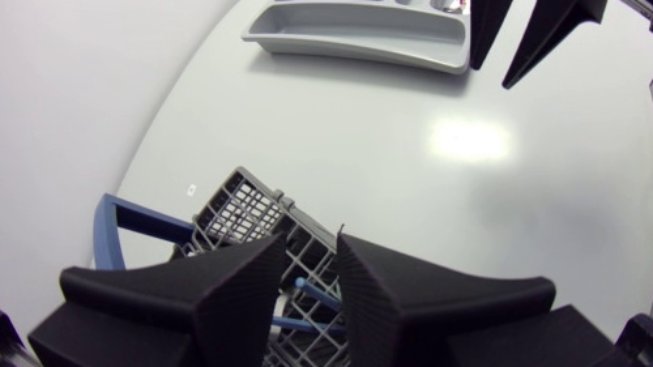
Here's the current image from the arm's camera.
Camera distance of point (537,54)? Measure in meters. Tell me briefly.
The camera is separated from point (537,54) by 0.111 m.
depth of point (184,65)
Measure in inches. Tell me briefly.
In camera coordinates, point (184,65) has a depth of 24.7 in.
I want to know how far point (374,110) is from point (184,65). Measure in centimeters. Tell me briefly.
As the crow flies, point (374,110) to point (184,65) is 53.3 cm.
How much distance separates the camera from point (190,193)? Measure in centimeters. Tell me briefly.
Point (190,193) appears at a camera distance of 42.6 cm.
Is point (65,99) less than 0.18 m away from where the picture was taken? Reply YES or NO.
NO.
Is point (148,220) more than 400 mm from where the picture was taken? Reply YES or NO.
NO.
